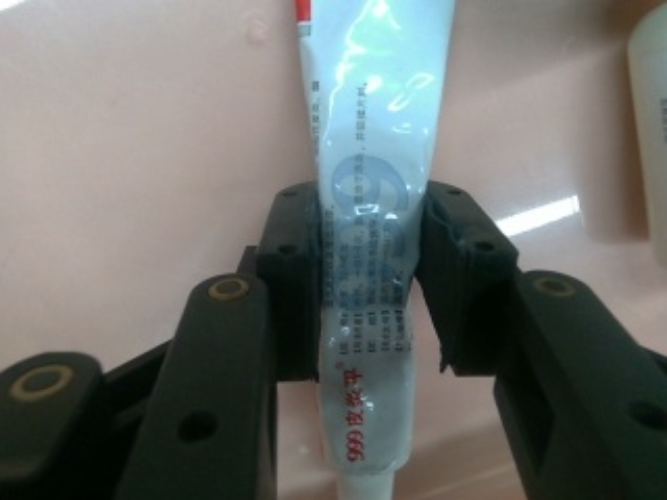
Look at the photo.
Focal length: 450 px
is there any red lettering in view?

yes, there is

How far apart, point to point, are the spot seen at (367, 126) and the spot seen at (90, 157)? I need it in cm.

6.2

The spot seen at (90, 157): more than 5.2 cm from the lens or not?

Yes

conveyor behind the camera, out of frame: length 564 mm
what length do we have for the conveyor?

The conveyor is listed as 564 mm long.

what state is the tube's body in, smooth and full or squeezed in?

It's squeezed in and creased around the middle.

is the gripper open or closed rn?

closed on an object

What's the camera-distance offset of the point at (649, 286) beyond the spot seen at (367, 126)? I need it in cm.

2.7

